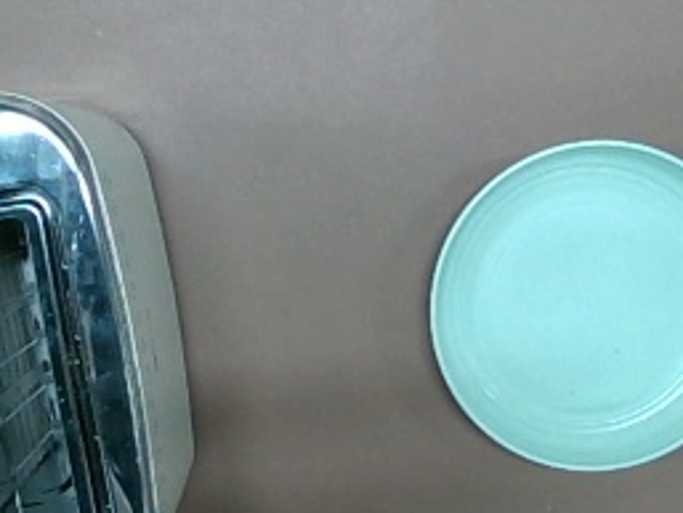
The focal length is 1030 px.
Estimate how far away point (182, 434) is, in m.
0.58
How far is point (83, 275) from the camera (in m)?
0.45
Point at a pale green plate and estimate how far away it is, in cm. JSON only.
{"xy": [596, 307], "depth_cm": 62.5}
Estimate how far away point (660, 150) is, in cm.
62.1
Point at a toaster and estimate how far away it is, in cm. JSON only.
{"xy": [11, 200], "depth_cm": 43.9}
